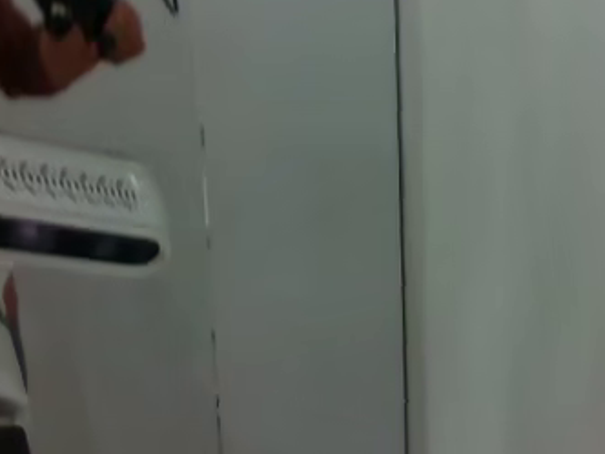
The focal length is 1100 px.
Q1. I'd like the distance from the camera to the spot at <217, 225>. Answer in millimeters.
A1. 1433 mm

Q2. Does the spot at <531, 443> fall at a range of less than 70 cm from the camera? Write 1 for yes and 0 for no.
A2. 0

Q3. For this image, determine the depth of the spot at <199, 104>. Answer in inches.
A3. 55.7 in

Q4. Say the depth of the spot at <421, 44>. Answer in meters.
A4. 1.409 m

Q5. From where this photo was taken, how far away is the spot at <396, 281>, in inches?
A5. 58.4 in

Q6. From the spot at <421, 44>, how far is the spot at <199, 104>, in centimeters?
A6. 29.2 cm

